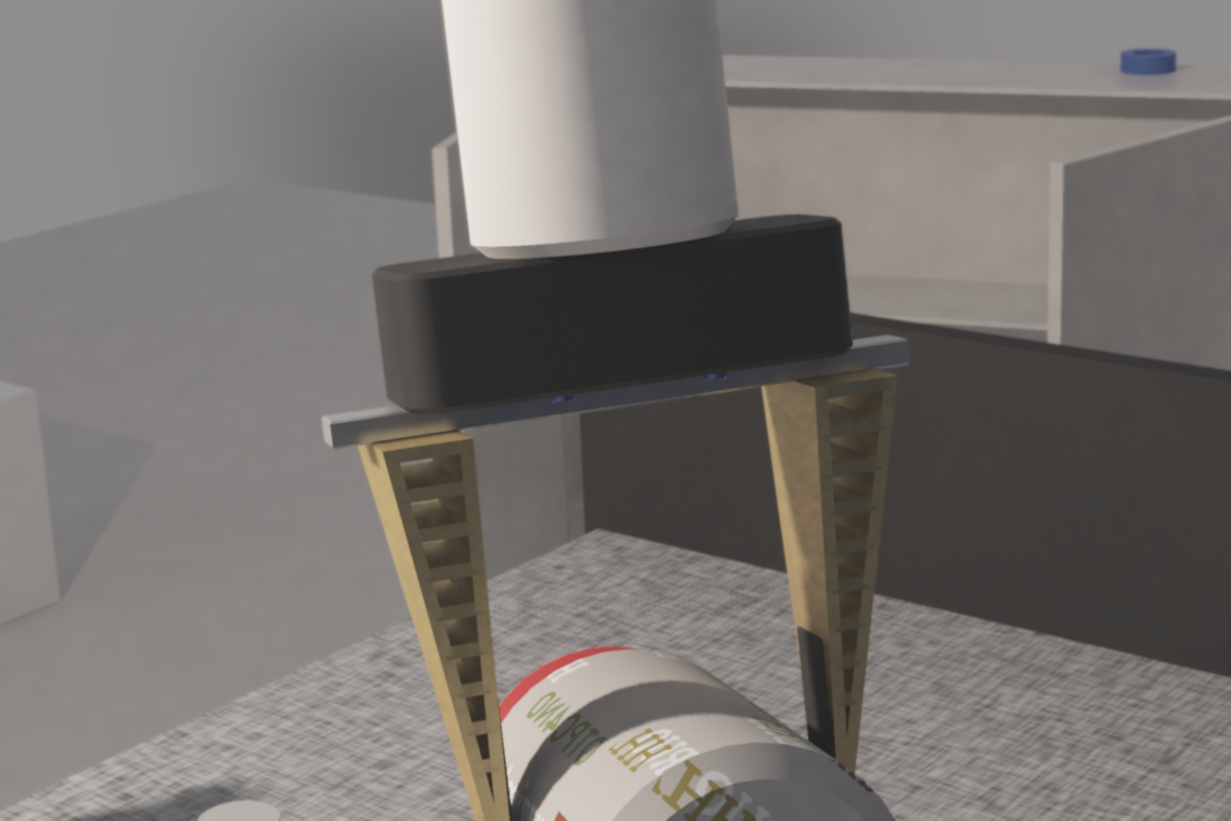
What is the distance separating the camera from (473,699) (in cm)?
52.1

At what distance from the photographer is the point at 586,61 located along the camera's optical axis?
1.582ft

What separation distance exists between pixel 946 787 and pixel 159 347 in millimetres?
4277

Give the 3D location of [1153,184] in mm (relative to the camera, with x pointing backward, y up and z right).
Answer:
(-2150, 204, 485)

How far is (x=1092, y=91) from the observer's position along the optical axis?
2.393 meters

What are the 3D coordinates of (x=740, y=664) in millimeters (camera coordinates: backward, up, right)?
(-1442, -154, 75)

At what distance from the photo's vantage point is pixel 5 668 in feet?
11.906

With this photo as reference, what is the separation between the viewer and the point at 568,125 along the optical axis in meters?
0.485

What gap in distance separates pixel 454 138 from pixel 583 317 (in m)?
1.802

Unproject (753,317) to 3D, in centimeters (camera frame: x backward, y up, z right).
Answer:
(-50.7, 2.0, 2.9)

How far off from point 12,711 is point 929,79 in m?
1.742

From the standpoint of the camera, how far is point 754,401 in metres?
1.563

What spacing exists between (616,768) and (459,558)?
0.056m

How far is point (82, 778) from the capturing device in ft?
4.353

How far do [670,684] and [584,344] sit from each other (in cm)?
8.5

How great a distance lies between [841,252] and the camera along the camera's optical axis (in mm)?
514

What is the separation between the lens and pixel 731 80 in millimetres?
2537

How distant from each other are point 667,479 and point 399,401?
3.703ft
